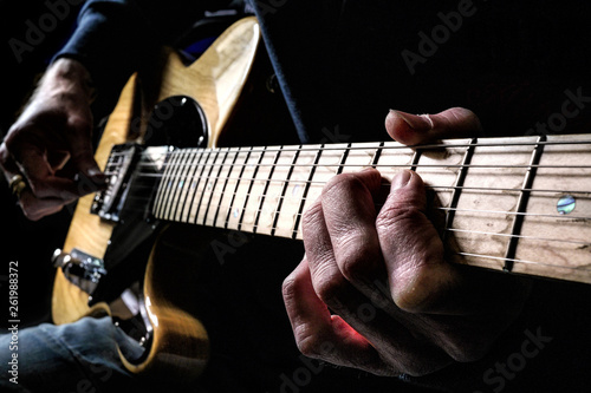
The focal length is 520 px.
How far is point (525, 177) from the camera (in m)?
0.18
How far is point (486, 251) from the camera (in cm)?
17.6
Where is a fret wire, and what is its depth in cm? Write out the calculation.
Location: (523, 203)
Opposite edges: (505, 270), (540, 136)
Apparent size = √((540 − 505)² + (270 − 136)²) = 138 px
Physical size ≈ 4.7 cm
Depth = focal length × physical size ÷ apparent size = 520 × 4.7 ÷ 138 = 17.7 cm
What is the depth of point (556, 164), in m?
0.17
